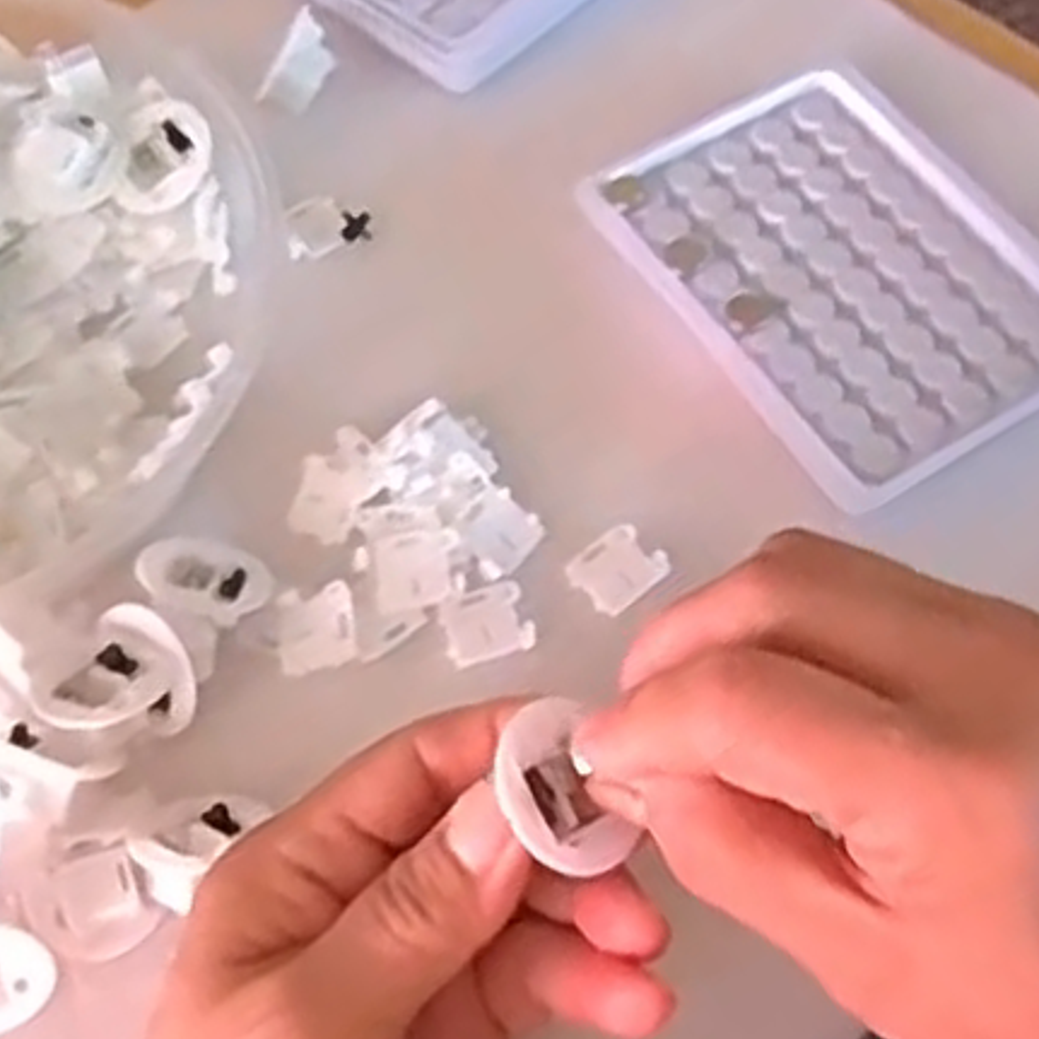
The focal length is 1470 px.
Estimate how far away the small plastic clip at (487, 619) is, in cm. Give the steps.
Endpoints: (444, 649), (533, 623)
Physical size ≈ 2.3 cm
Size in the image = √((533 − 444)² + (649 − 623)²) = 93 px
Distance from the camera = focal length × physical size ÷ size in the image = 1470 × 2.3 ÷ 93 = 36.4 cm
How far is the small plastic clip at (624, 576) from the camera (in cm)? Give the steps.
Endpoints: (595, 610), (664, 551)
Physical size ≈ 2.3 cm
Size in the image = √((664 − 595)² + (610 − 551)²) = 91 px
Distance from the camera = focal length × physical size ÷ size in the image = 1470 × 2.3 ÷ 91 = 37.2 cm
